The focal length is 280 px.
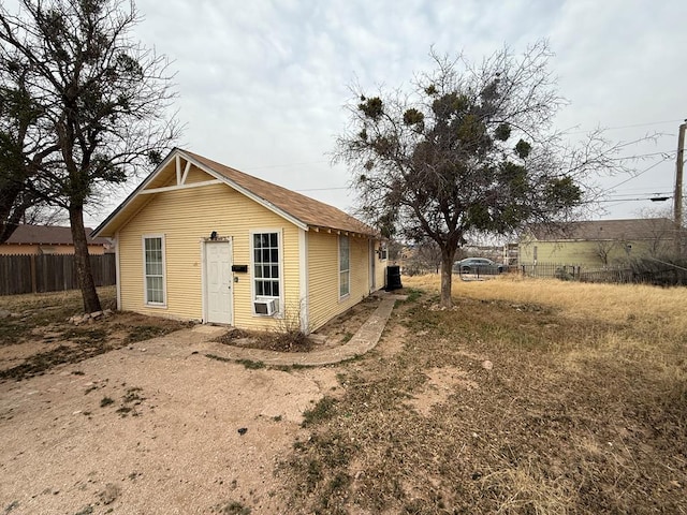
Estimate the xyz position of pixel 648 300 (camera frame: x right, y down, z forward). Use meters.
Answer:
(10.59, 1.51, 9.71)

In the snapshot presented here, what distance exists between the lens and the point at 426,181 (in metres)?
7.65

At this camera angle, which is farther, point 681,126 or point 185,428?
point 681,126

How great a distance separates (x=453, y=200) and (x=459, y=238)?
1.78 m

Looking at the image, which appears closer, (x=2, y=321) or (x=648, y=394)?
(x=648, y=394)

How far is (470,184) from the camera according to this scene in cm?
735

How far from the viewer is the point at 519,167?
7.16m

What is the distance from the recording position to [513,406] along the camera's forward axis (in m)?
3.58

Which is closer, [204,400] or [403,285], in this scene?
[204,400]

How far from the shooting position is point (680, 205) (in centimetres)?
1273

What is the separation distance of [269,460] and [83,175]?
29.5ft

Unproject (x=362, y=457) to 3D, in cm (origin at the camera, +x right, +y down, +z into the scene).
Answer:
(18, 191, 267)

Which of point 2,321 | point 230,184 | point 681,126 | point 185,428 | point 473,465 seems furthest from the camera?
point 681,126

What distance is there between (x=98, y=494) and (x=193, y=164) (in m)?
6.68

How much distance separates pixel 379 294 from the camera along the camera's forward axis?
12820mm

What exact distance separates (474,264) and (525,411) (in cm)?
2372

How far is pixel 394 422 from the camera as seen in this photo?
10.6 ft

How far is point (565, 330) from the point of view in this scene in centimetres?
690

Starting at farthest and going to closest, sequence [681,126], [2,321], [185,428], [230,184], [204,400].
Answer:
[681,126] → [2,321] → [230,184] → [204,400] → [185,428]

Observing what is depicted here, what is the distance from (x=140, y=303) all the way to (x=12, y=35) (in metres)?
7.27

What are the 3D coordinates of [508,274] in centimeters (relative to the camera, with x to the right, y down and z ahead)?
(1243, 126, 2112)

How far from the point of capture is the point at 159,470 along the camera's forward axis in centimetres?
252

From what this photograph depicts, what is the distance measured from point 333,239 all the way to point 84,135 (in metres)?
7.81
